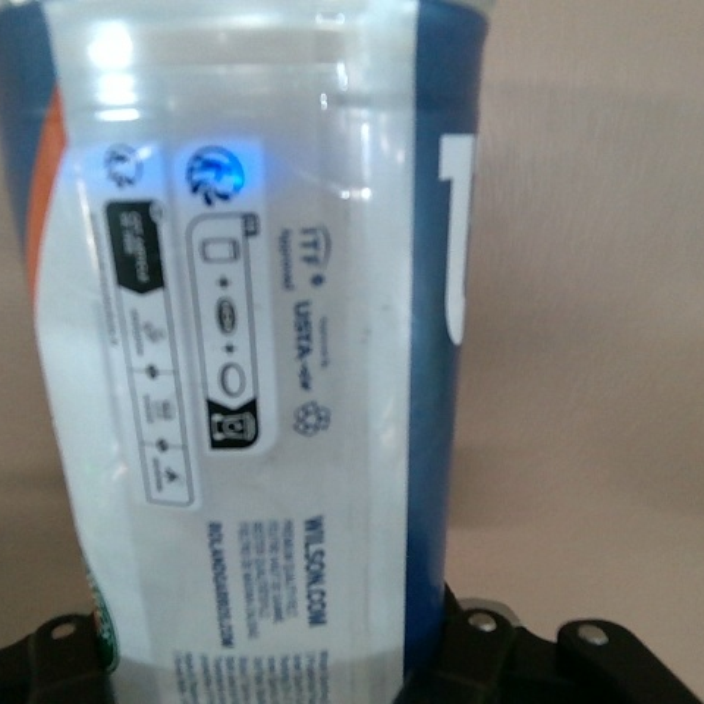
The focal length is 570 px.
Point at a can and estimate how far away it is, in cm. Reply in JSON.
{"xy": [241, 175], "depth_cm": 7.0}
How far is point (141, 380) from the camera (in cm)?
7.7
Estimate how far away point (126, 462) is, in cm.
8.1
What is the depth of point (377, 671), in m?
0.095
